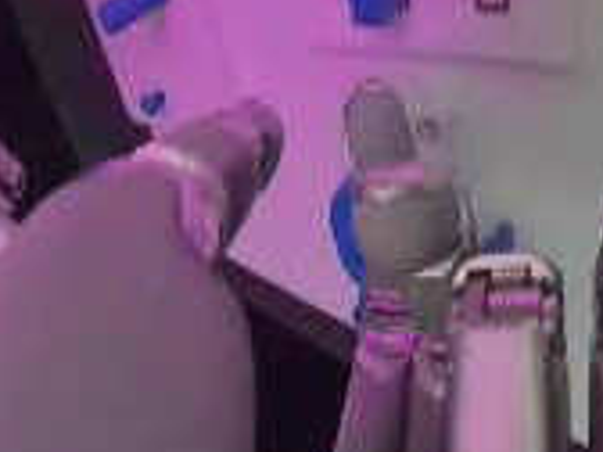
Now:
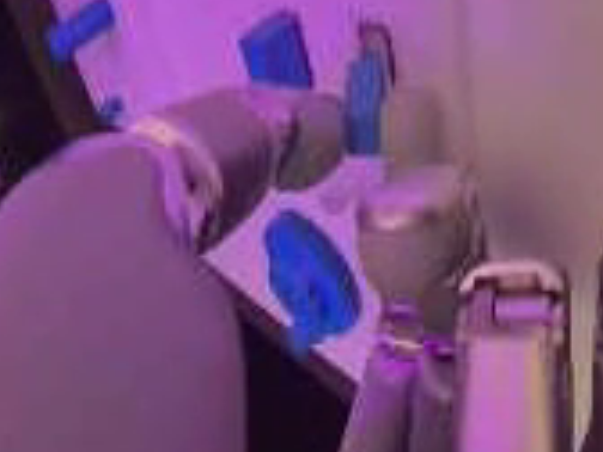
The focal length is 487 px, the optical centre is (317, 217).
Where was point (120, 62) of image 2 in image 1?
[165, 42]
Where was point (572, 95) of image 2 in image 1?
out of view
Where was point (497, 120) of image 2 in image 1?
out of view
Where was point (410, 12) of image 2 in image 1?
out of view
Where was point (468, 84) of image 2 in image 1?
out of view
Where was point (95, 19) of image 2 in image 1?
out of view
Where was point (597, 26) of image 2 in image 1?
out of view
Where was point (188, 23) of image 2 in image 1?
out of view
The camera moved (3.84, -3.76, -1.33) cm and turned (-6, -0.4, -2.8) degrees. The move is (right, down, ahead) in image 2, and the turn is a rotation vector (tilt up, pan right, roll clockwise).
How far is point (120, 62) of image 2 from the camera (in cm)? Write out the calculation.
In image 1: (165, 42)
Lens distortion: too large to triangulate
Depth ≈ 29.1 cm
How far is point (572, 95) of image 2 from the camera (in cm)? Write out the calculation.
In image 1: out of view, so can't triangulate
Depth ≈ 10.8 cm
